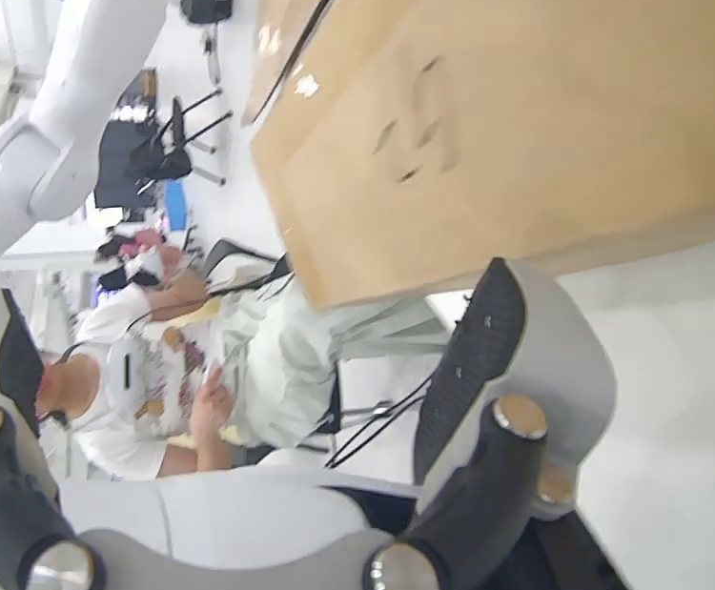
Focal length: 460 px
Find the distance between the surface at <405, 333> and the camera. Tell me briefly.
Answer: The surface at <405, 333> sits about 78.6 centimeters away.
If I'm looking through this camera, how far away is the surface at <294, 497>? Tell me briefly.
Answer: 41.9 centimeters from the camera.
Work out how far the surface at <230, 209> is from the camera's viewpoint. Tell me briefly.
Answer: Around 316.6 centimeters.
